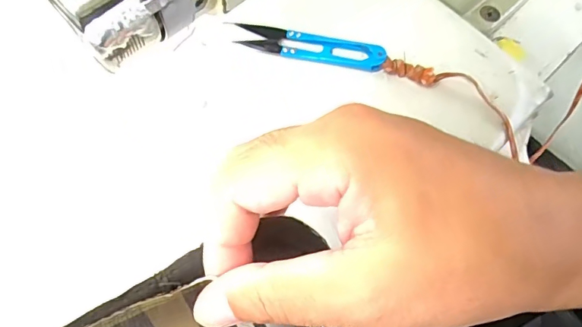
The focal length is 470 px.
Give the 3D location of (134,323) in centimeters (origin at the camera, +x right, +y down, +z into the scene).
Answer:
(-5.6, 5.7, 16.7)

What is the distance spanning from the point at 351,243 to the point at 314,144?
1.36 inches

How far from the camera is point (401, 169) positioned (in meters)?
0.137

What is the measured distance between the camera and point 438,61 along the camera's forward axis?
316 millimetres

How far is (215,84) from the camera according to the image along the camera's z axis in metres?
0.305

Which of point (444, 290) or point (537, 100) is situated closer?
point (444, 290)

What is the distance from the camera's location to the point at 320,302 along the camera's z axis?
0.479 ft

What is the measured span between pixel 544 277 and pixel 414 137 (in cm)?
5.7

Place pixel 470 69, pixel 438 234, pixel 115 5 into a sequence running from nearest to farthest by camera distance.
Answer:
pixel 438 234 → pixel 115 5 → pixel 470 69

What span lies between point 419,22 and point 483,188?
0.712ft

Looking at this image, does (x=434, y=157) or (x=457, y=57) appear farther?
(x=457, y=57)

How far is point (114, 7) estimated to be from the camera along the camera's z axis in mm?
166

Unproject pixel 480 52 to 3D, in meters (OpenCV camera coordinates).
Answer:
(0.130, -0.076, 0.319)

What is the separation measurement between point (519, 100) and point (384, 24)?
0.105 m

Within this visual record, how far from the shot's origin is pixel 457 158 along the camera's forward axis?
0.143 meters

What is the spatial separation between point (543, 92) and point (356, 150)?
0.240m

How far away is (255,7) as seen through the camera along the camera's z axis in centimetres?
34.7

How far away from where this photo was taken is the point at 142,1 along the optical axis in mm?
171

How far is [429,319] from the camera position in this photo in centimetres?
14.1

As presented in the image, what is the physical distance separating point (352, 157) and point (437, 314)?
54mm

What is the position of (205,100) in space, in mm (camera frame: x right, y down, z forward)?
(-55, -41, 301)

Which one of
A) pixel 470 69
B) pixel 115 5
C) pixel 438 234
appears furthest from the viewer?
pixel 470 69
